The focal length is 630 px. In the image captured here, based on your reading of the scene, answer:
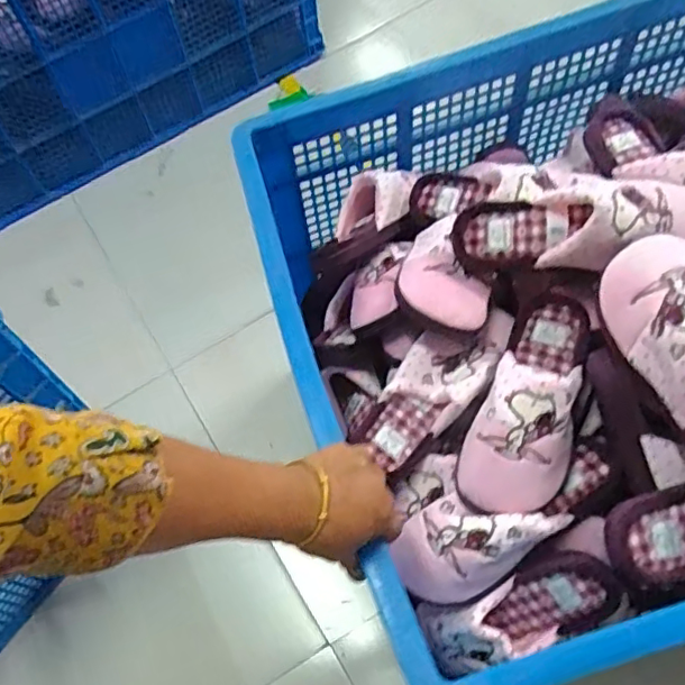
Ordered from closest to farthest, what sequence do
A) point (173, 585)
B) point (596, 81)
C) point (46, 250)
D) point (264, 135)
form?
point (264, 135), point (596, 81), point (173, 585), point (46, 250)

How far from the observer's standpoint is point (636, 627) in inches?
17.87

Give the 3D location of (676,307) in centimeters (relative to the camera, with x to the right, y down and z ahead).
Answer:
(27.6, -2.8, 55.0)

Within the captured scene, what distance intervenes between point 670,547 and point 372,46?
153.4 centimetres

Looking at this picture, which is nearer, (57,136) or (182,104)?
(57,136)

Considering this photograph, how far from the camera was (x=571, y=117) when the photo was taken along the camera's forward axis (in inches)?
36.29

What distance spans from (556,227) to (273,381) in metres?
0.66

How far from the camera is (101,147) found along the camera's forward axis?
1.45 meters

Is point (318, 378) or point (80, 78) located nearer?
point (318, 378)

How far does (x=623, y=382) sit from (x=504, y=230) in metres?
0.19

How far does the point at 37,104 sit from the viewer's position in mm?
1290

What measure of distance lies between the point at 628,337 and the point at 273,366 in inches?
28.70

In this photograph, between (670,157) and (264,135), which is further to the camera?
(264,135)

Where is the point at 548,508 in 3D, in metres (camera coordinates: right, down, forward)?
(0.198, 0.161, 0.612)

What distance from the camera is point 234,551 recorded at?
99.1 centimetres

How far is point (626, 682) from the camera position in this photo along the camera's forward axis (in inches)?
35.52

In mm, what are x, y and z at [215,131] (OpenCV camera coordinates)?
(-316, -512, 1568)

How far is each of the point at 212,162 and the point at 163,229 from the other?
210 millimetres

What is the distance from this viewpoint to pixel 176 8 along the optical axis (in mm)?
1381

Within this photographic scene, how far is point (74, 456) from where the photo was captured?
30.0 centimetres

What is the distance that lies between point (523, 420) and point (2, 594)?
2.693 ft

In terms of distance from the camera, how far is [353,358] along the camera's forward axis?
775 mm

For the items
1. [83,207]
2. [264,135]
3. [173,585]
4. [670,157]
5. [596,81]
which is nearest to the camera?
[670,157]
